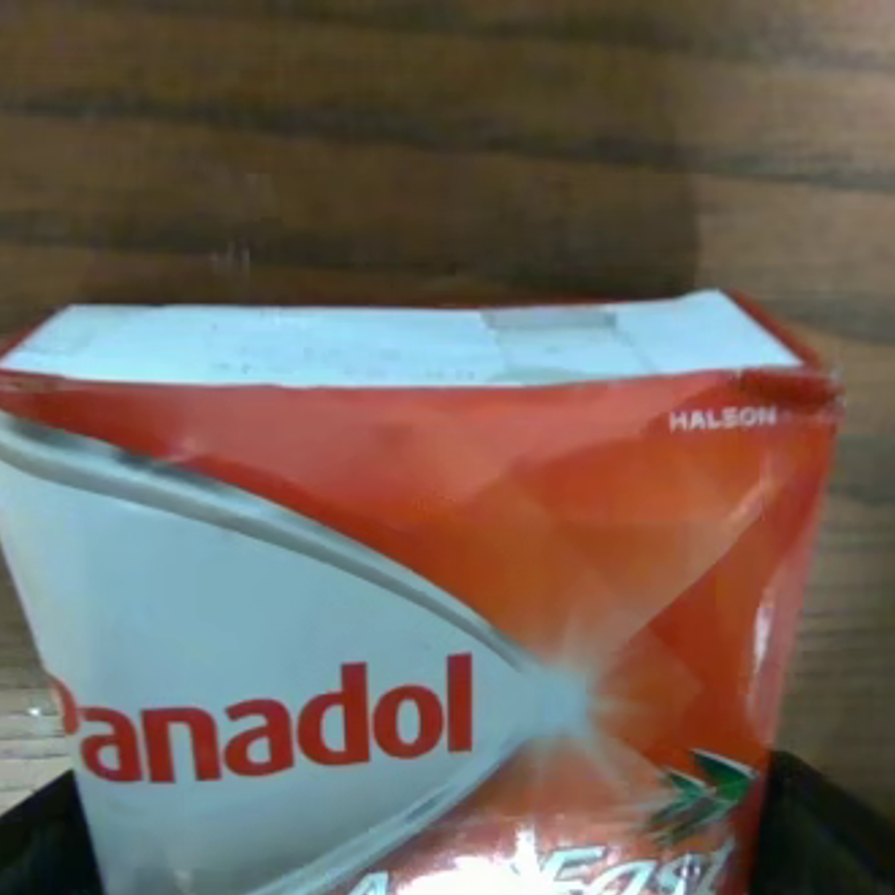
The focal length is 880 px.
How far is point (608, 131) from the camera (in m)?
0.09
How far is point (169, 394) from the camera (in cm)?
6.1
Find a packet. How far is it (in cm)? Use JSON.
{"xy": [408, 538], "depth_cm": 6.5}
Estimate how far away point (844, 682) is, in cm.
12.2
